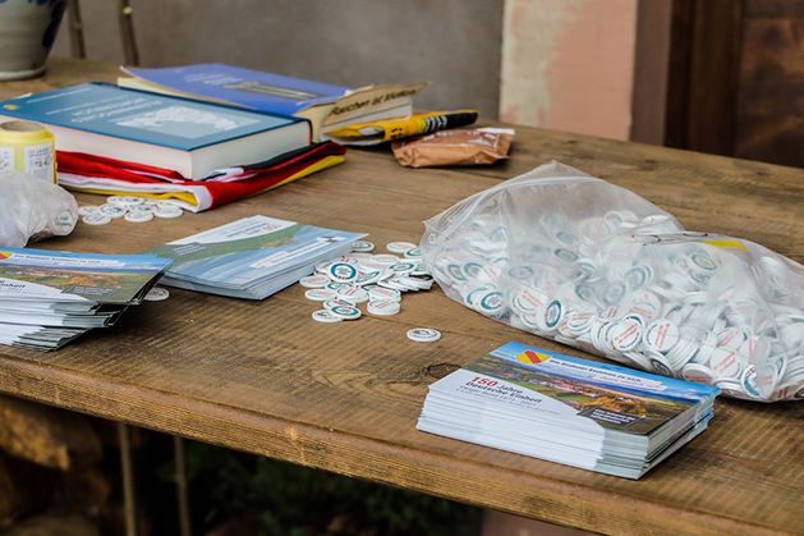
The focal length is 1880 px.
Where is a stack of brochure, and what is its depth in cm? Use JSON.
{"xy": [568, 409], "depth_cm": 129.1}
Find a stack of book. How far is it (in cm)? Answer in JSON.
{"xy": [279, 92], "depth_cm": 200.6}
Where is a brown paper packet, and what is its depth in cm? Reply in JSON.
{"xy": [455, 147], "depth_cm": 189.7}
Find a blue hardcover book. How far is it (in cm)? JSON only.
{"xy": [244, 86], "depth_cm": 203.4}
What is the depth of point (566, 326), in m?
1.42
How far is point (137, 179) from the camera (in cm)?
174.3
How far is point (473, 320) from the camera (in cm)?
147.6
